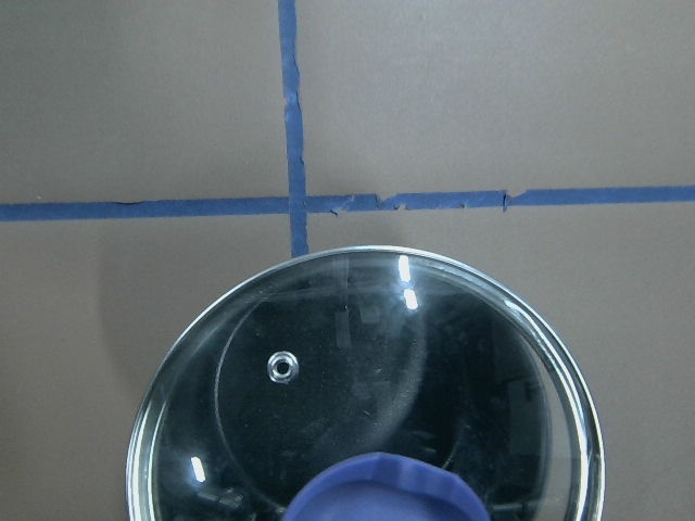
[INFO] closest to lens, point (491, 297) or point (63, 373): Point (491, 297).
[INFO] est. distance point (538, 51) to point (648, 296): 7 inches.
[INFO] est. distance point (491, 297) to point (601, 97): 7 inches.
[INFO] measured depth of point (113, 127): 11 inches.
[INFO] point (648, 296) camera distance: 12 inches.
[INFO] point (601, 97) range from camera: 12 inches.
